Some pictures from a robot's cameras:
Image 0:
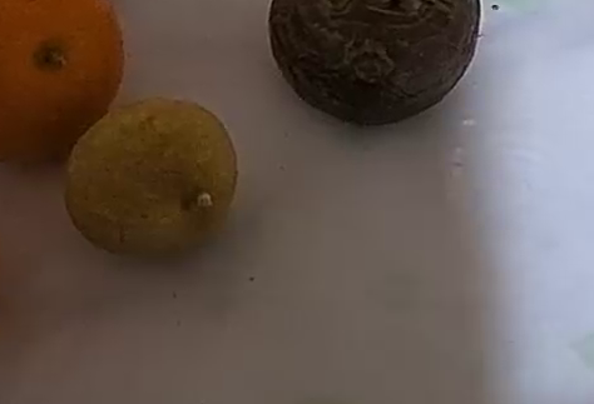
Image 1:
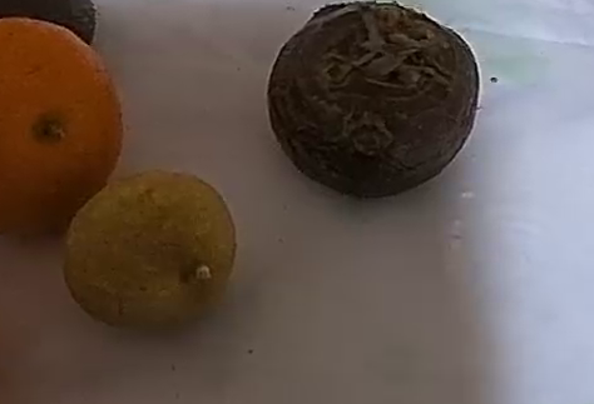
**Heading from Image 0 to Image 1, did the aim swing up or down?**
up

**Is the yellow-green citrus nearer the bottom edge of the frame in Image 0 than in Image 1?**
no

